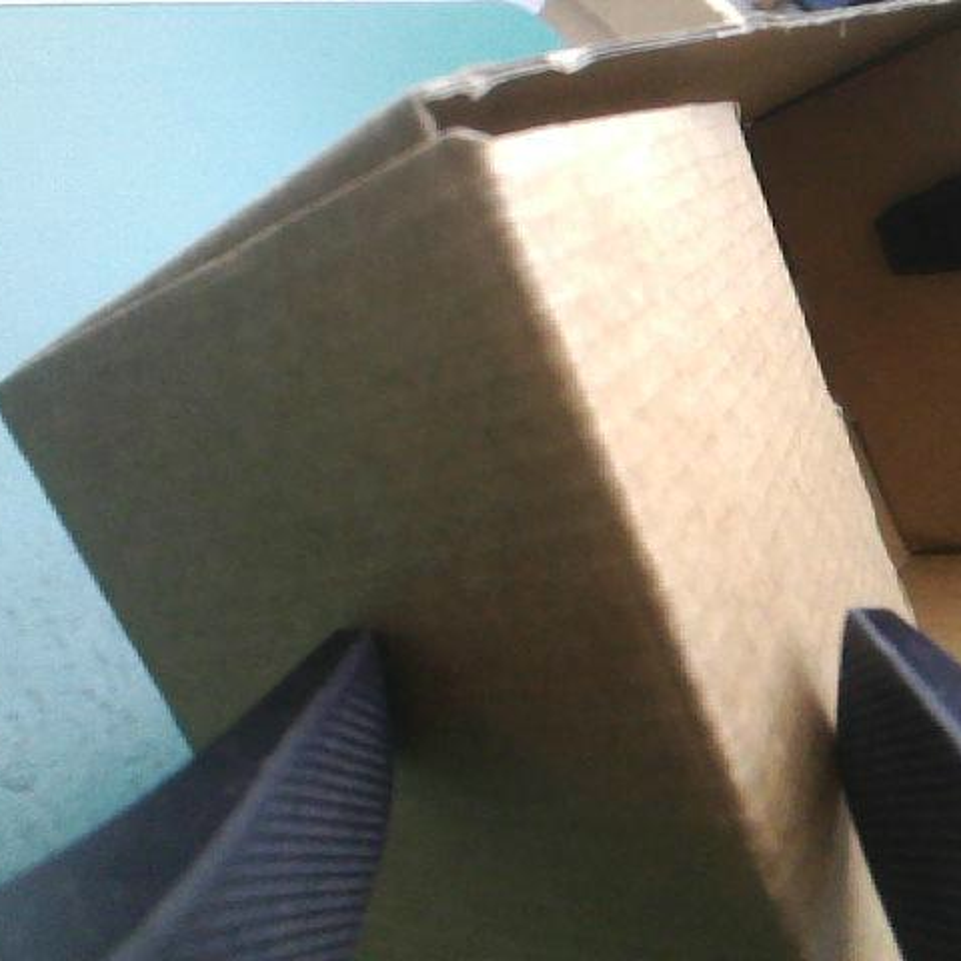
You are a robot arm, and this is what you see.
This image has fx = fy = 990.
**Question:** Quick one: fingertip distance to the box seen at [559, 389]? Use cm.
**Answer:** 4.5cm.

